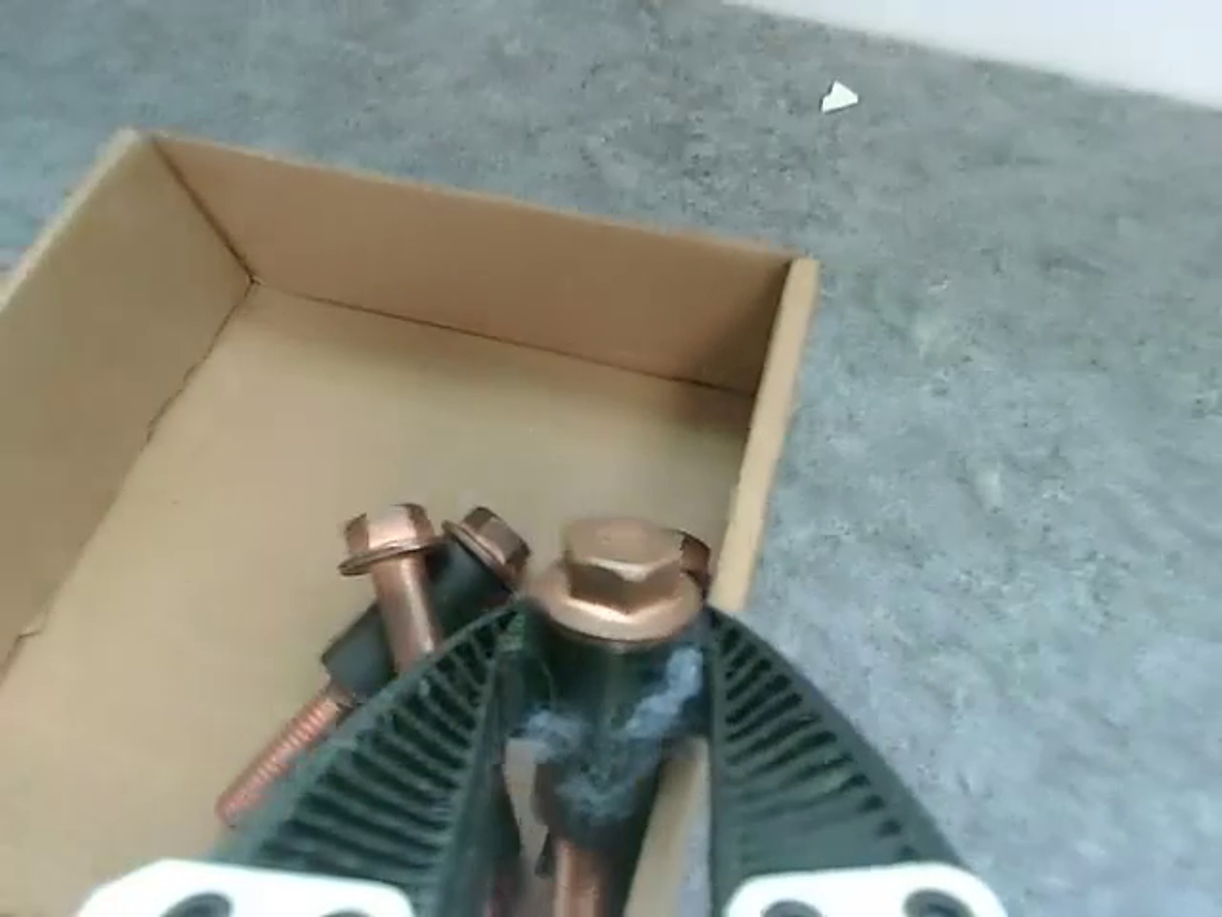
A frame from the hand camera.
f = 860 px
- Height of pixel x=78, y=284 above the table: 4.4 cm.
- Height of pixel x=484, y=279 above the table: 2.7 cm.
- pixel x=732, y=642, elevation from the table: 6.0 cm.
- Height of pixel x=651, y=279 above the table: 3.7 cm.
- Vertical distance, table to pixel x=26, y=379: 4.0 cm.
